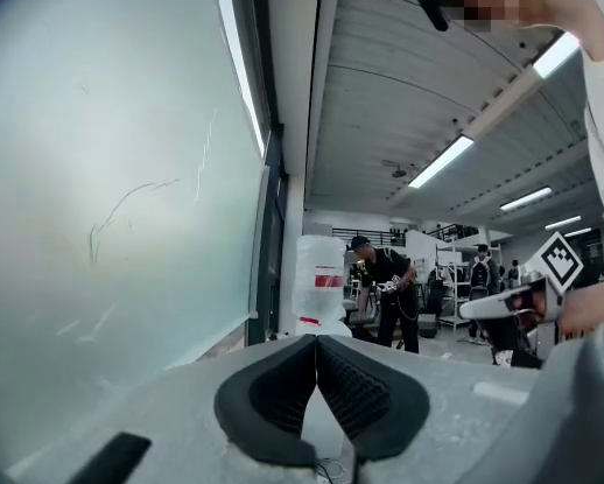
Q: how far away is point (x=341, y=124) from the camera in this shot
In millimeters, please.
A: 1920 mm
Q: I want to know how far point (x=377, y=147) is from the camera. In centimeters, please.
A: 224.5 cm
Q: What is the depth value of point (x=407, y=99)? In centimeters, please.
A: 138.3 cm
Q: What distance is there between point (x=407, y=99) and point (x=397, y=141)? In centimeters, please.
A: 71.3 cm
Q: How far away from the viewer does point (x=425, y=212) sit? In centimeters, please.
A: 398.5 cm
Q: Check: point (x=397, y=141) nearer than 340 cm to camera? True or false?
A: true
